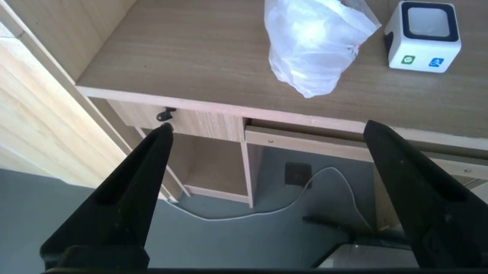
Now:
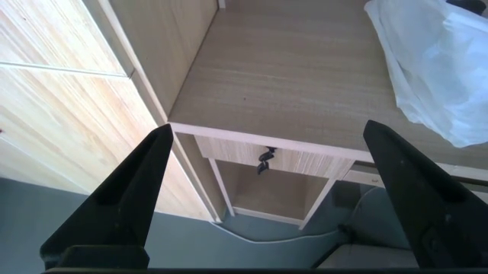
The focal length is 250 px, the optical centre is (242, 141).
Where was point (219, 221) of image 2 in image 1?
[174, 200]
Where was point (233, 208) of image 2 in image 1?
[185, 186]
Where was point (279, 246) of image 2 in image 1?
[230, 222]
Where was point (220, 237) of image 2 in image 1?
[176, 215]
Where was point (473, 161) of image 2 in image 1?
[327, 112]
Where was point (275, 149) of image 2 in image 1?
[175, 110]
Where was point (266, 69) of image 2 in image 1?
[170, 42]
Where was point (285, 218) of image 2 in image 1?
[234, 196]
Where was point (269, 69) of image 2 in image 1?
[172, 42]
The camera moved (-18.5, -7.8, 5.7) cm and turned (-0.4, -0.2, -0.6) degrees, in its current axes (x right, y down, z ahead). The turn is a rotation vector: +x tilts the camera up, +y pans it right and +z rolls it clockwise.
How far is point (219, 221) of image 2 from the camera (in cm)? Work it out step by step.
Match in image 1: (174, 200)
Lens distortion: small
Corrected for the turn = (174, 200) rotated by (0.4, 0.2, 0.6) degrees = (174, 197)
Disparity in x = 174 - 219 = -45 px
Pixels from centre = 174 - 242 = -68 px
Depth = (focal length * move right - pixels from centre * move ahead) / disparity = (250 * (-18.5) - (-68) * 5.7) / (-45) = (-4625 - (-387.6)) / (-45) = -4237.4 / (-45) = 94.2 cm
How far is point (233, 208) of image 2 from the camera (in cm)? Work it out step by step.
Match in image 1: (185, 186)
Lens distortion: small
Corrected for the turn = (185, 186) rotated by (0.4, 0.2, 0.6) degrees = (186, 184)
Disparity in x = 186 - 233 = -47 px
Pixels from centre = 186 - 242 = -56 px
Depth = (focal length * move right - pixels from centre * move ahead) / disparity = (250 * (-18.5) - (-56) * 5.7) / (-47) = (-4625 - (-319.2)) / (-47) = -4305.8 / (-47) = 91.6 cm
